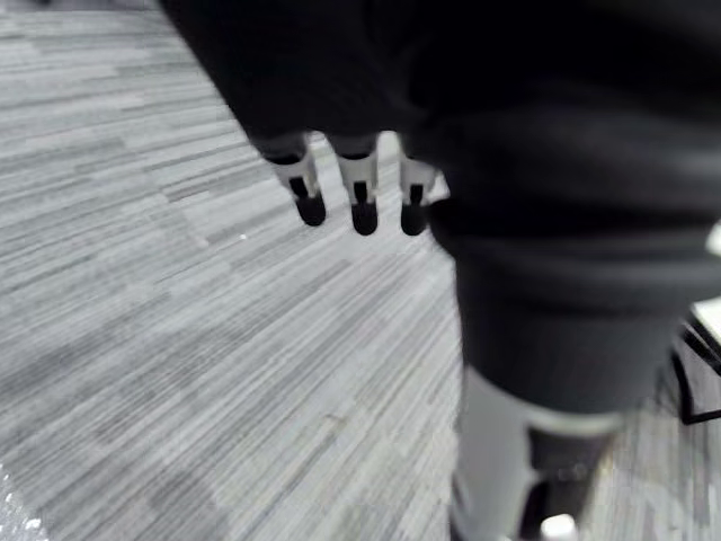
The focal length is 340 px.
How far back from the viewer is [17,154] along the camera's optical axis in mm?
474

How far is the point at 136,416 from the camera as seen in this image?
0.393m

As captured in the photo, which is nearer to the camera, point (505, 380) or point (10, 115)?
point (505, 380)

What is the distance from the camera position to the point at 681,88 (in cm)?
4.3

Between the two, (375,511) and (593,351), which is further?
(375,511)

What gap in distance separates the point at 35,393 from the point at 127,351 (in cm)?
9.1

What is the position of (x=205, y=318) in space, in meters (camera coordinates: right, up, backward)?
(-0.229, -0.052, -0.476)

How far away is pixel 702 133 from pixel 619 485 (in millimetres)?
957

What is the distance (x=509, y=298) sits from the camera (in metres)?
0.063

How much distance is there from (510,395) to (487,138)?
1.95 inches

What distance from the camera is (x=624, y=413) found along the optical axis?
0.069 meters

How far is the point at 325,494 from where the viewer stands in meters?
0.433

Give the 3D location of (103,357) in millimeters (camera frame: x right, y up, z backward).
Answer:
(-318, -91, -406)

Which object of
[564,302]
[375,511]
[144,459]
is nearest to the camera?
[564,302]

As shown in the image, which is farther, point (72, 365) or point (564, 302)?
point (72, 365)

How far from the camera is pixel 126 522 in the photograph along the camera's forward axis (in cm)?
34.8

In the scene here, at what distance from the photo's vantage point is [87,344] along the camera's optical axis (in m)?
0.406

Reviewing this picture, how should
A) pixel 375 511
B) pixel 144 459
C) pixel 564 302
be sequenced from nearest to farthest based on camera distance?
1. pixel 564 302
2. pixel 144 459
3. pixel 375 511

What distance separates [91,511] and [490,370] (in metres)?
0.460

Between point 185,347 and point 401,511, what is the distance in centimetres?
36.3

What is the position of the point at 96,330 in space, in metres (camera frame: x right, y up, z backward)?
(-0.333, -0.061, -0.416)

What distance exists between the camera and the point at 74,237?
0.454 m

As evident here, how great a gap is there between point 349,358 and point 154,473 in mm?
276
